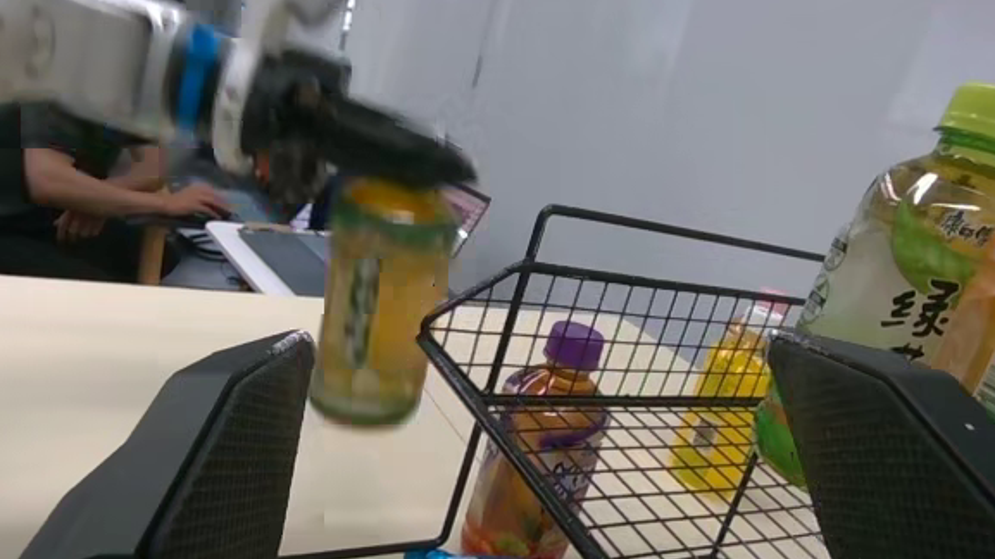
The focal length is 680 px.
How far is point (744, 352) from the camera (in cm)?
51.0
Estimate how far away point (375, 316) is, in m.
0.283
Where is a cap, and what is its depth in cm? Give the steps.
Location: (576, 345)
Edge pixels: (568, 366), (582, 325)
Size in pixels = √((582 − 568)² + (366 − 325)²) = 43 px
Real size ≈ 2.3 cm
Distance from the camera = focal length × real size / size in pixels = 680 × 2.3 / 43 = 36.4 cm
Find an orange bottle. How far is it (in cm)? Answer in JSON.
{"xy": [507, 523], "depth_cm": 36.3}
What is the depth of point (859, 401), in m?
0.079
